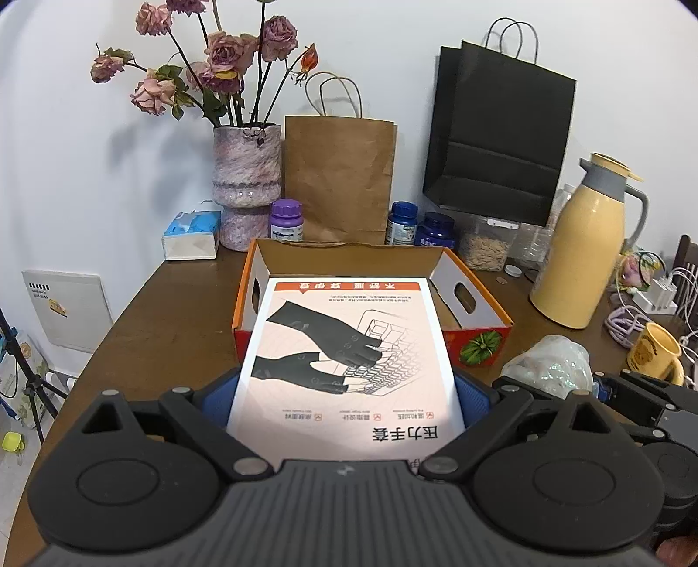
> Please report the distance between the lens and pixel column 464, row 145.
(1) 516 millimetres
(2) 1478 millimetres
(3) 2501 millimetres
(4) 874 millimetres
(1) 516 millimetres
> At what distance from the camera does pixel column 354, row 366 appear?
(1) 33 millimetres
(2) 270 millimetres
(3) 67 millimetres
(4) 134 millimetres
(4) 134 millimetres
> How far into the scene is pixel column 298, row 338, counting from the camera?
(1) 147 millimetres
(2) 78 millimetres
(3) 41 millimetres
(4) 277 millimetres
(1) 147 millimetres
> Tell me the distance from the camera to pixel column 102, row 173.
(1) 356 millimetres
(2) 212 millimetres
(3) 126 millimetres
(4) 599 millimetres
(4) 599 millimetres
> How far does pixel column 353, row 260 lie from the point of view of this shot?
(1) 279 millimetres
(2) 543 millimetres
(2) 543 millimetres
> How far is pixel column 276, row 172 from me, looking through this camera?
(1) 393 millimetres
(2) 564 millimetres
(2) 564 millimetres
